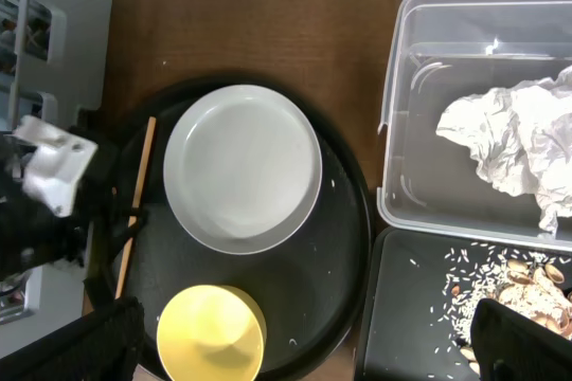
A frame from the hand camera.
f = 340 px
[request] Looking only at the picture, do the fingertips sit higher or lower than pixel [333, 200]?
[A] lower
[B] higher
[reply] [A]
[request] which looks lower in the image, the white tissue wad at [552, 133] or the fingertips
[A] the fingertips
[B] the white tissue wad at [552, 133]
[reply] [A]
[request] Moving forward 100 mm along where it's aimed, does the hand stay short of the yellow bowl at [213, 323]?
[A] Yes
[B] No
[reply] [A]
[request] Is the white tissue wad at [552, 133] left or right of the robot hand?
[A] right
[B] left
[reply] [A]
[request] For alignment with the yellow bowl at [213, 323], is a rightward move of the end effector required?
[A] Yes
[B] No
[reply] [B]
